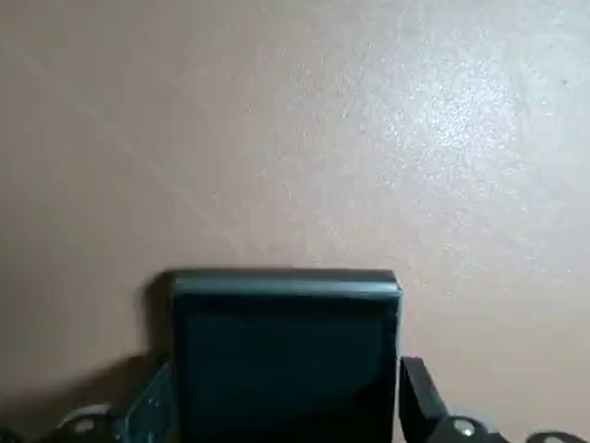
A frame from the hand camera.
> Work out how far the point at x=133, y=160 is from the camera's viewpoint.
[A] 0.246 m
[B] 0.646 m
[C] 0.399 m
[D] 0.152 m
D
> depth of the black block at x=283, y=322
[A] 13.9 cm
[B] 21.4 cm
A
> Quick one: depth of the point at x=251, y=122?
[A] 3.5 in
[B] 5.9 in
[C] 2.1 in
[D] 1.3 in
B
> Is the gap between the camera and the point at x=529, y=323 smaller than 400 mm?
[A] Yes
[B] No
A
